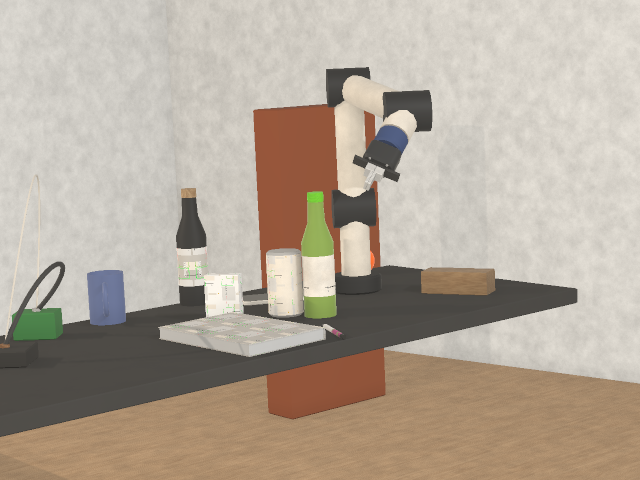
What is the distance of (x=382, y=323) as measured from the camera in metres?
2.533

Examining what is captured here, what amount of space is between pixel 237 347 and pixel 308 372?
7.992 feet

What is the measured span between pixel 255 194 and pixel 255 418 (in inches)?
61.76

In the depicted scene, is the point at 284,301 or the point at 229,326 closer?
the point at 229,326

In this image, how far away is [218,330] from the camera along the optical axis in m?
2.428

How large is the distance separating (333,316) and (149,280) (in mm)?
3790

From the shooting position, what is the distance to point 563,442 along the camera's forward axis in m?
4.309

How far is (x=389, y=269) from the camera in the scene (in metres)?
3.146

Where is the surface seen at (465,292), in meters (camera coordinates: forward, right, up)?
(2.781, 0.287, -0.103)

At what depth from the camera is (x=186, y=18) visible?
20.473 feet

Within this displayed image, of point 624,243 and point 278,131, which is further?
point 624,243

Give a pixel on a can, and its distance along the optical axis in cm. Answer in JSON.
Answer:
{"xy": [284, 282], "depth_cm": 261.9}

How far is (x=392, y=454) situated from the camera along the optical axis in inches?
167.84

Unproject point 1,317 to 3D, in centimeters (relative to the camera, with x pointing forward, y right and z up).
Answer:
(572.3, -129.2, -31.4)

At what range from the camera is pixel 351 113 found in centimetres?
281.7

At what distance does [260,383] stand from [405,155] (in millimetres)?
1070

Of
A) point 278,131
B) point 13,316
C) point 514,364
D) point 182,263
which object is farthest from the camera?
point 514,364

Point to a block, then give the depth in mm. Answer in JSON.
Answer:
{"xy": [458, 281], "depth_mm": 2784}

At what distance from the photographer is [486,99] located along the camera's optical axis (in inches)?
207.25
